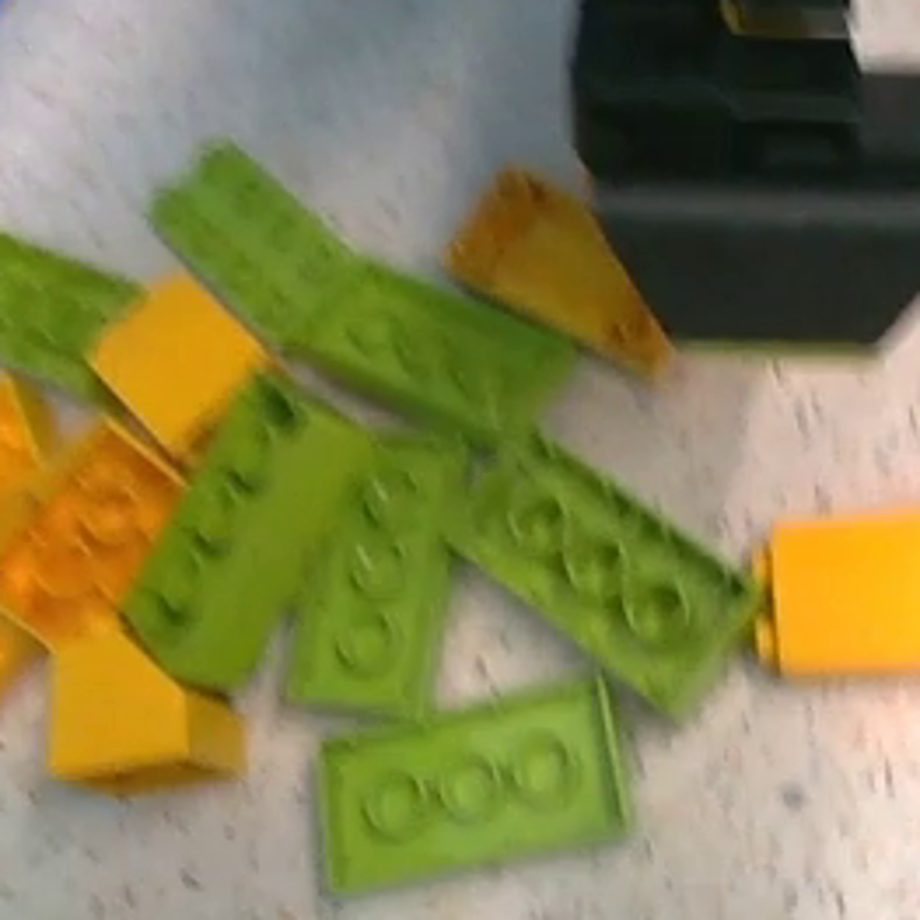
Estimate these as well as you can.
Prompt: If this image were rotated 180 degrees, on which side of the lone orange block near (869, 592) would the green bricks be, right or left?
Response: Right

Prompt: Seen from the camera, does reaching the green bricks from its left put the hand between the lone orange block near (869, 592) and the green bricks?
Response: No

